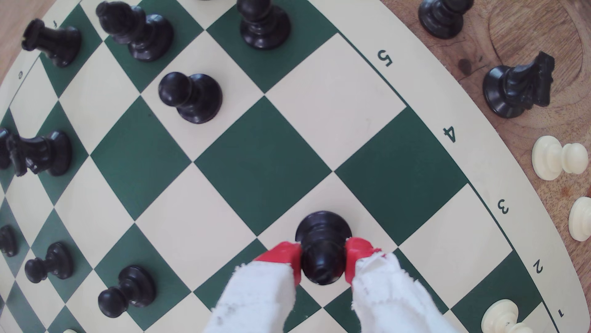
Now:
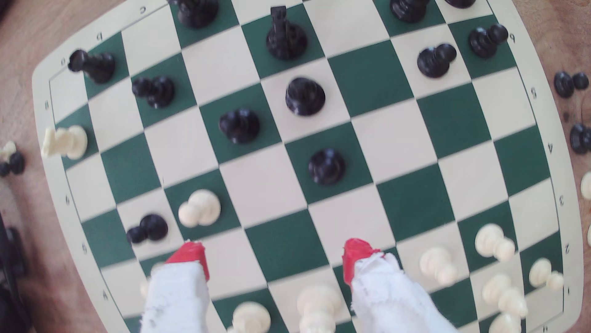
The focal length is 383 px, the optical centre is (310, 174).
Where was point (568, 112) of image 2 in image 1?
[466, 57]
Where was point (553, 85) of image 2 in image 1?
[420, 26]
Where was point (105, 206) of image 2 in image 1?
out of view
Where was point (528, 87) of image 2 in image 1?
[371, 54]
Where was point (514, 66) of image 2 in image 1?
[335, 31]
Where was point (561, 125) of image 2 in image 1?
[459, 85]
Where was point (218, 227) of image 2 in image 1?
out of view
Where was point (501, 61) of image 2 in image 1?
[304, 37]
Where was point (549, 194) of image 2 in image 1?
[474, 206]
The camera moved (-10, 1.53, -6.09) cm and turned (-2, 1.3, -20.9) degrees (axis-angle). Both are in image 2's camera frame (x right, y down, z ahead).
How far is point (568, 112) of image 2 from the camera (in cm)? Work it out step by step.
In image 1: (466, 57)
Lens distortion: too large to triangulate
Depth by eye ≈ 19.0 cm
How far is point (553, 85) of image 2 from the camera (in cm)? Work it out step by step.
In image 1: (420, 26)
Lens distortion: too large to triangulate
Depth by eye ≈ 18.9 cm
